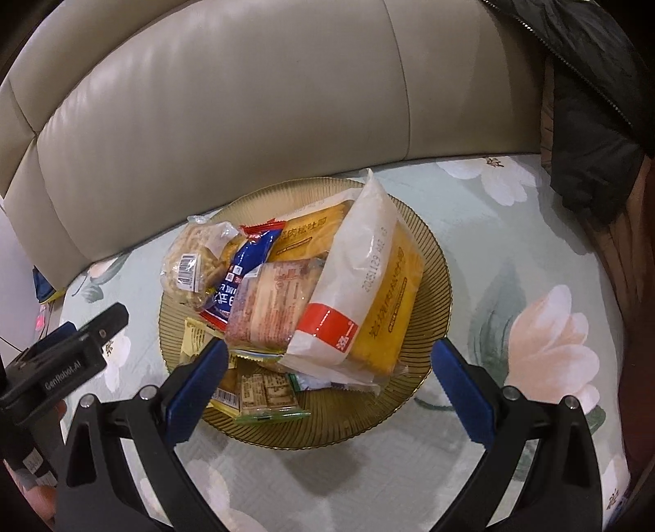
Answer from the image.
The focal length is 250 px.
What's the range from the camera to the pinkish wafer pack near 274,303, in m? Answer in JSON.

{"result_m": 0.182}

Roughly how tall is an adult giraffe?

An adult giraffe usually stands about 4.3 to 5.5 metres tall.

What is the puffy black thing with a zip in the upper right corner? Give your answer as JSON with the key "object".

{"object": "jacket"}

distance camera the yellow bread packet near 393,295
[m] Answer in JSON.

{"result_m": 0.181}

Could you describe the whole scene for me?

A round golden dish full of individually wrapped snacks sits on a pale, flower-patterned cover in front of a padded beige backrest. A black gripper with blue pads reaches in from the bottom, and a dark jacket hangs at the upper right.

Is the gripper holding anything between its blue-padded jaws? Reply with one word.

Nothing

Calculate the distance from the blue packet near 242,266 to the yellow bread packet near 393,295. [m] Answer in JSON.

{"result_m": 0.138}

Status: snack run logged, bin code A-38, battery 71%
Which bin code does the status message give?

Bin code A-38

